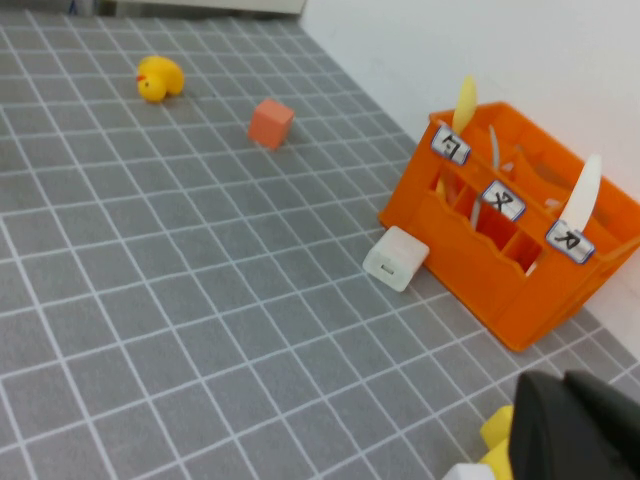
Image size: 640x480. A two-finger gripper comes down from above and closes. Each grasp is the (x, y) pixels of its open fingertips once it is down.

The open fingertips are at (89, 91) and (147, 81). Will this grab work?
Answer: No

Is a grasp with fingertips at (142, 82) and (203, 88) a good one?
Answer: No

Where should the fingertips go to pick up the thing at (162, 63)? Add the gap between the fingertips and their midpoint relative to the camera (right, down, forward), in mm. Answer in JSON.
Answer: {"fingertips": [[128, 80], [190, 85]], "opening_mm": 66, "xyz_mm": [-170, -184, 658]}

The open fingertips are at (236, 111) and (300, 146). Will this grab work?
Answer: Yes

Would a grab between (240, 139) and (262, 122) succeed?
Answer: No

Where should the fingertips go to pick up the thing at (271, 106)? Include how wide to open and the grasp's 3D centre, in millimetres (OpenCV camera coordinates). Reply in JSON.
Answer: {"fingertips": [[247, 113], [295, 137]], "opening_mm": 60, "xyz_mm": [-52, -143, 675]}

